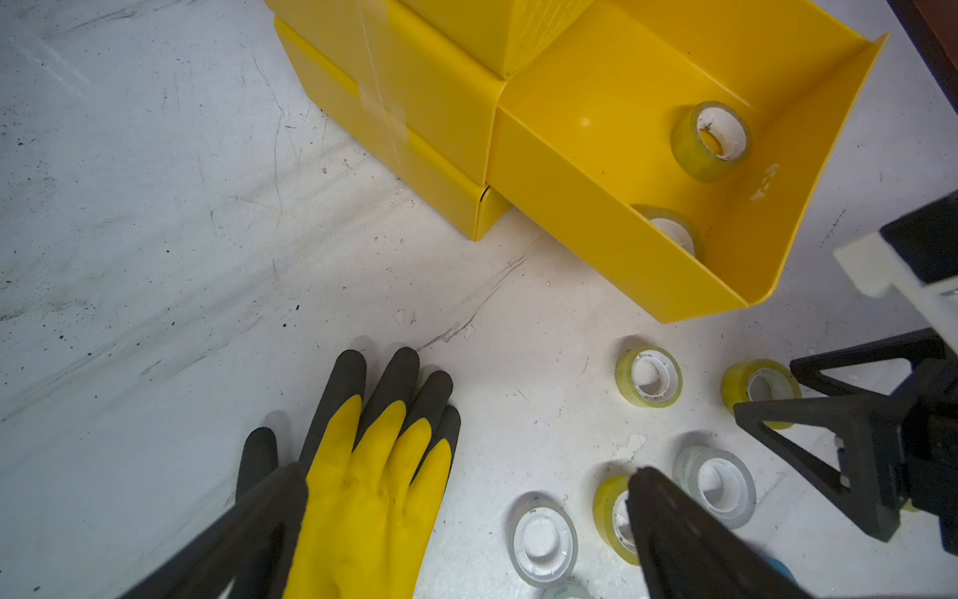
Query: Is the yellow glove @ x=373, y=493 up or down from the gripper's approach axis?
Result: Down.
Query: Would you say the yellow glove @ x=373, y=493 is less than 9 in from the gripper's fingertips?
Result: Yes.
